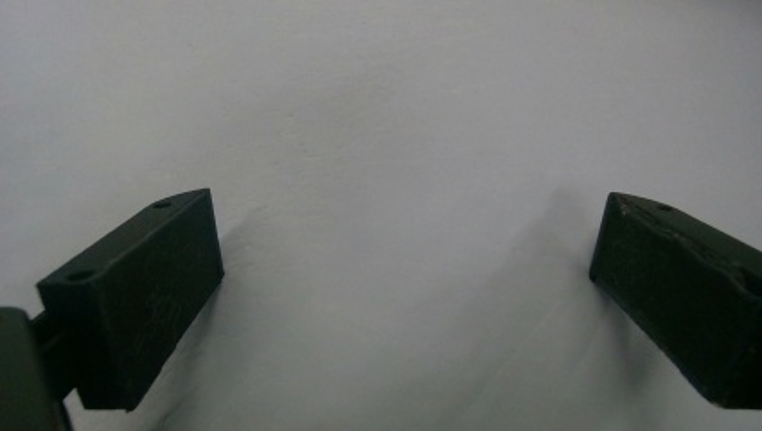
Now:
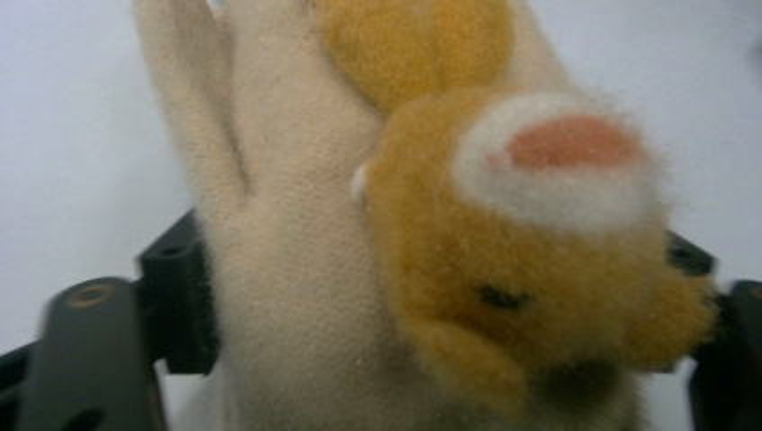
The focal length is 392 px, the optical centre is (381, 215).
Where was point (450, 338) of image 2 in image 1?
out of view
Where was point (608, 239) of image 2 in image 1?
out of view
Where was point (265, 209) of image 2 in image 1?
out of view
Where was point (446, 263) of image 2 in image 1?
out of view
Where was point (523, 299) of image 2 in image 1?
out of view
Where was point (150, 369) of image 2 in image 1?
on the gripper
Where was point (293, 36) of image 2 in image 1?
out of view
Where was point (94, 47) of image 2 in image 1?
out of view
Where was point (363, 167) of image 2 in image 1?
out of view
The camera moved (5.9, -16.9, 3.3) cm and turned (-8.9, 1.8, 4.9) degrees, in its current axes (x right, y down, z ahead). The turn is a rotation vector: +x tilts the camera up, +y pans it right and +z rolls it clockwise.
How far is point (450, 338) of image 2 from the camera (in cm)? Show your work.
Same point in image 1: out of view, so can't triangulate
Estimated depth: about 5.7 cm
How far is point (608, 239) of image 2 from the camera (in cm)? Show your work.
Same point in image 1: out of view, so can't triangulate
Estimated depth: about 5.1 cm
